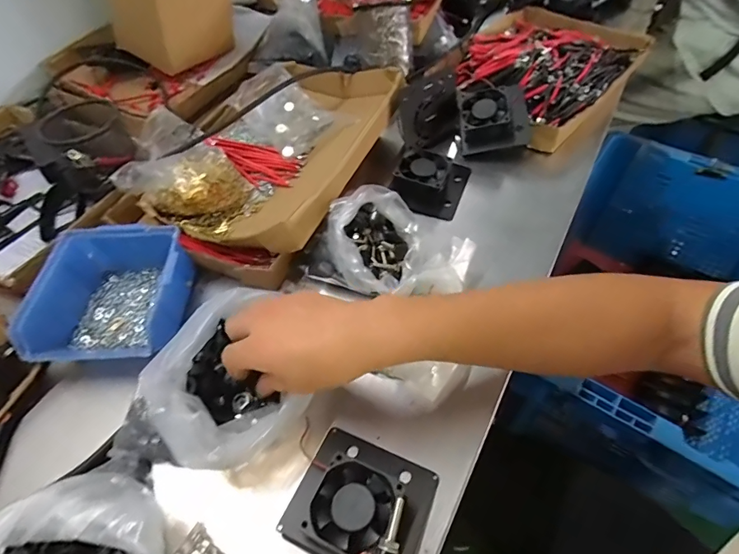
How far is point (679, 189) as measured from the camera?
2.695 ft

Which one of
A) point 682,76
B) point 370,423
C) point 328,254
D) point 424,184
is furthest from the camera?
point 682,76

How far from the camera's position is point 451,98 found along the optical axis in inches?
23.33

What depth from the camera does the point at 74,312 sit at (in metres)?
0.453

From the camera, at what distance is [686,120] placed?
1098 mm

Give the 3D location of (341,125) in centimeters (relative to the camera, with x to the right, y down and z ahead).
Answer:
(-3.7, -20.5, 58.9)

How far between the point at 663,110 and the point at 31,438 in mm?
1357

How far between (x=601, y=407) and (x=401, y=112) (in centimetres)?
45.4

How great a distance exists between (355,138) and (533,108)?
0.248 m

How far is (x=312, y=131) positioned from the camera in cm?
60.4

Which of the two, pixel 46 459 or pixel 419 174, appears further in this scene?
pixel 419 174

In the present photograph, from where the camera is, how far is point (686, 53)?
100.2 centimetres

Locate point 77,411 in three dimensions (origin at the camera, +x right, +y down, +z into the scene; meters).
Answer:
(-0.272, 0.125, 0.412)

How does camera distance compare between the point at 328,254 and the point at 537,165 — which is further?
the point at 537,165

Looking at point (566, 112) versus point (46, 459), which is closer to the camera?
point (46, 459)

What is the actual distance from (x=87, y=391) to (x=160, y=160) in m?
0.266

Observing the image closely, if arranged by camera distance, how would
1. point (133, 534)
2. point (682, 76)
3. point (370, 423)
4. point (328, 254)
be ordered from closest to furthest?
point (133, 534)
point (370, 423)
point (328, 254)
point (682, 76)

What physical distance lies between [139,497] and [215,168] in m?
0.351

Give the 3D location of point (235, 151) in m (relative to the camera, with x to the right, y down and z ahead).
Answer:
(-0.174, -0.164, 0.572)

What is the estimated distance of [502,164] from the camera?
572 mm

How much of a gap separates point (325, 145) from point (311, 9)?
284 millimetres

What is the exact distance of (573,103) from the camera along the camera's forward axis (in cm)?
57.6

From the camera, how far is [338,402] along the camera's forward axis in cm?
39.0
